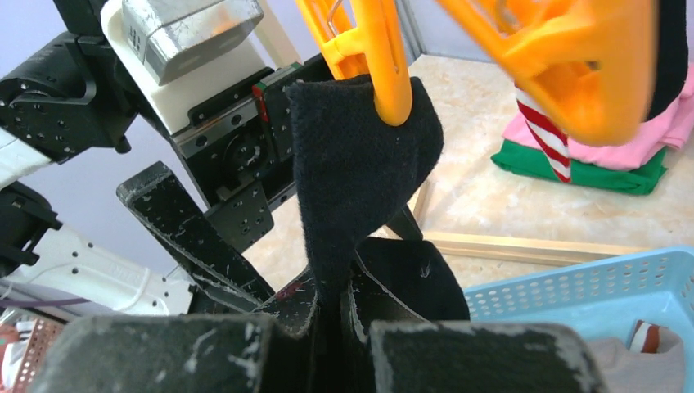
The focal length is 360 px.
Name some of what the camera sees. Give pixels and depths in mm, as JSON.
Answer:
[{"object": "orange clip", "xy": [385, 70], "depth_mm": 89}]

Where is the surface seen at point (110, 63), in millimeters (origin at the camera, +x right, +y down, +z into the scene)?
(-145, -83, 214)

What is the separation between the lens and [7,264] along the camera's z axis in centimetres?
36.3

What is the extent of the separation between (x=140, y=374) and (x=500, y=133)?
0.683m

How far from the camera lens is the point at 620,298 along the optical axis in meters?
0.398

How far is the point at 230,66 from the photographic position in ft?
0.543

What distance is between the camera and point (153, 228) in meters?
0.145

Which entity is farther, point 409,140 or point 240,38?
point 240,38

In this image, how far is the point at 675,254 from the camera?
1.103ft

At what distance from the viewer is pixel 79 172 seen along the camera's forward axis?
0.642m

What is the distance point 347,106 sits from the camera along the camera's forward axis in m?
0.086

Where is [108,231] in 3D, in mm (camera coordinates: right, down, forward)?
(-483, 66, 709)

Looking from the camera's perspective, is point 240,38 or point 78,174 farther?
point 78,174

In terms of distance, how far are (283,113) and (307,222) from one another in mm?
114

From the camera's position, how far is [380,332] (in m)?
0.034

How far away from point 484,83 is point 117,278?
733 mm

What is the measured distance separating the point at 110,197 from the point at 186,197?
26.18 inches

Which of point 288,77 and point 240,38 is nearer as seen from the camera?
point 240,38
